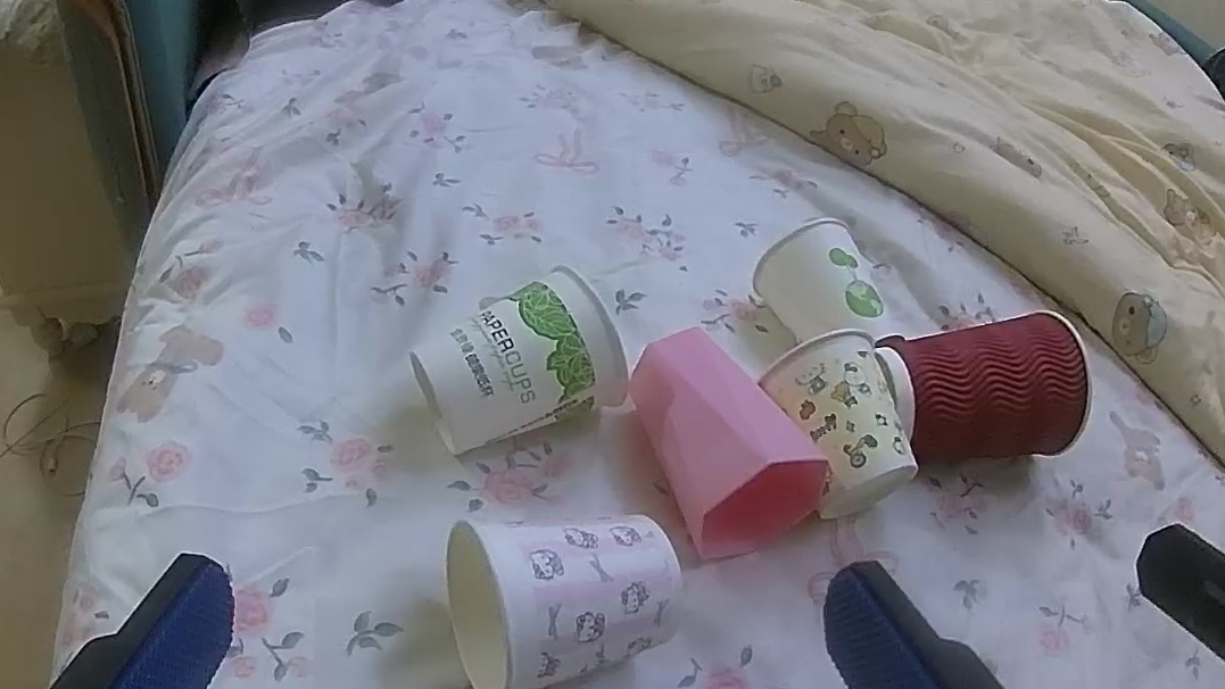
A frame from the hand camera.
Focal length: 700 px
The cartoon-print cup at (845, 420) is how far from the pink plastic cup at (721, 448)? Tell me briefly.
Estimated: 6.5 cm.
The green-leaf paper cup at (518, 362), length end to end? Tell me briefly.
Looks like 8.7 cm.
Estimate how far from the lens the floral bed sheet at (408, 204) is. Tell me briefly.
Approximately 45.0 cm.
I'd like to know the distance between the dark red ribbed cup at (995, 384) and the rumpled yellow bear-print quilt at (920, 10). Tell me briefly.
About 70.7 cm apart.
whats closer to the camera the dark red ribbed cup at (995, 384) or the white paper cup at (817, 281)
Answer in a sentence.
Pretty sure it's the dark red ribbed cup.
